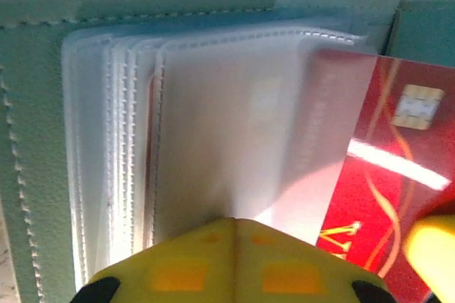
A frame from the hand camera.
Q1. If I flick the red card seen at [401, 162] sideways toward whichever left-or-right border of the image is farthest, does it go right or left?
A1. left

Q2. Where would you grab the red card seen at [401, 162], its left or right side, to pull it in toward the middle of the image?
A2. left

